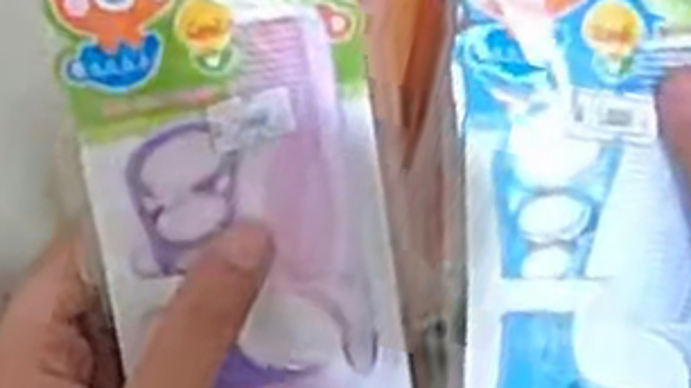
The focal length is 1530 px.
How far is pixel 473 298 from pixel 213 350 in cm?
6.4

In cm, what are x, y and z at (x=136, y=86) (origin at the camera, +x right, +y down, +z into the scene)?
(-5.2, -2.6, 38.0)

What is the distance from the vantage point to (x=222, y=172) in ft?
1.257

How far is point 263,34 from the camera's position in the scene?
383 millimetres

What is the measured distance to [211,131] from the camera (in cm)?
38.0

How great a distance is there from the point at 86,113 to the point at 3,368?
2.63 inches

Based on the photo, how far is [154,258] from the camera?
1.271 ft

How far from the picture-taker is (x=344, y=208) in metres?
0.391

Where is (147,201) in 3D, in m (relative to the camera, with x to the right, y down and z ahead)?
(-0.049, 0.002, 0.382)

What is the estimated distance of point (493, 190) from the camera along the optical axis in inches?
14.73

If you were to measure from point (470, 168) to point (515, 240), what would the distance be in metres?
0.021

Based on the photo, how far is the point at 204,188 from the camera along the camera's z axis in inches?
15.12

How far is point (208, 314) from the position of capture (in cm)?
37.2

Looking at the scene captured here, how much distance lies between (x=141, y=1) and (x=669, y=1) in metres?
0.130

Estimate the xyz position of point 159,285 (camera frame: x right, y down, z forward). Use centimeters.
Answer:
(-4.7, 2.3, 39.0)

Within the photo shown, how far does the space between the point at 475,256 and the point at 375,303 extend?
0.039 meters

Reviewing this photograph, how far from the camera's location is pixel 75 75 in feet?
1.233
